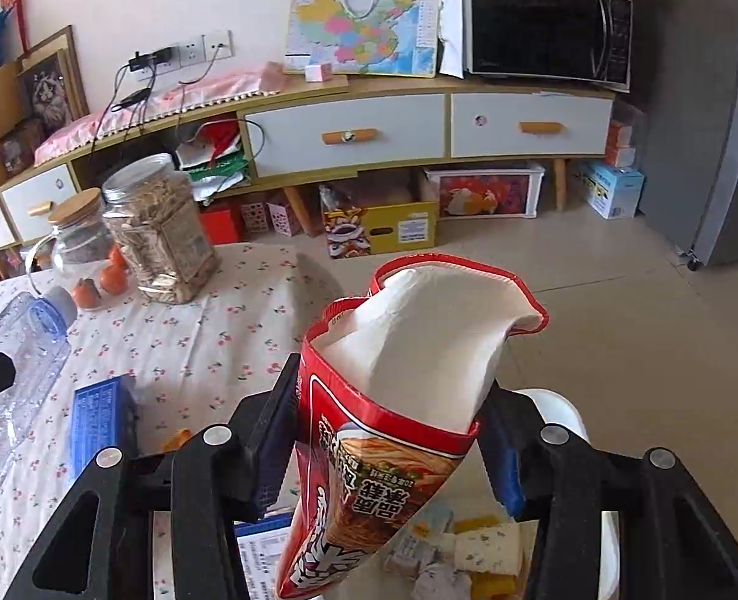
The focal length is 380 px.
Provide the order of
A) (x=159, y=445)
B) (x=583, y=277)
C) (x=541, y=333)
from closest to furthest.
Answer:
1. (x=159, y=445)
2. (x=541, y=333)
3. (x=583, y=277)

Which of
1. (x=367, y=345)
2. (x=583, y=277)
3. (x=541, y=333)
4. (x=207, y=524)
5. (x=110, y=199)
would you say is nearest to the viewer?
(x=207, y=524)

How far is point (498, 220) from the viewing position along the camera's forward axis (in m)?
1.040

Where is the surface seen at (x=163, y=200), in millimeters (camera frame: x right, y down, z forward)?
(-213, -98, 342)

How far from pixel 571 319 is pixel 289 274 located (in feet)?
2.030

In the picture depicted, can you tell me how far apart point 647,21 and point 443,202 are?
871mm

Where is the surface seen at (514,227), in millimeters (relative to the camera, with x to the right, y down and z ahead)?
(410, -201, 1011)

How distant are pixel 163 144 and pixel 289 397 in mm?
1108

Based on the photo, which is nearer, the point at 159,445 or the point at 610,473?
the point at 610,473

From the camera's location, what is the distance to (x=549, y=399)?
327 millimetres

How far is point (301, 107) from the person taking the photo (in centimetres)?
77.9

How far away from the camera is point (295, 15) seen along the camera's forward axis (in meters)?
0.826

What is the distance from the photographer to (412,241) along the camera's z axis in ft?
3.121

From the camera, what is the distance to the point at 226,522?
0.058 metres

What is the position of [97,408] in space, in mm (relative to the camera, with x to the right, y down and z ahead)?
(-224, 94, 247)

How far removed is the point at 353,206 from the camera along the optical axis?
0.955 meters

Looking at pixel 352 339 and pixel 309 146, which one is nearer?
pixel 352 339

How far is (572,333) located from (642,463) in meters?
0.746

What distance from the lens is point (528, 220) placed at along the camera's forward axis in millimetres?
1026

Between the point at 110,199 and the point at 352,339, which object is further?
the point at 110,199

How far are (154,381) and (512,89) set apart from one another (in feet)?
3.013

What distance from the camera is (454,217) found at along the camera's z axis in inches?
41.59

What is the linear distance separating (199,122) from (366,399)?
3.212 ft
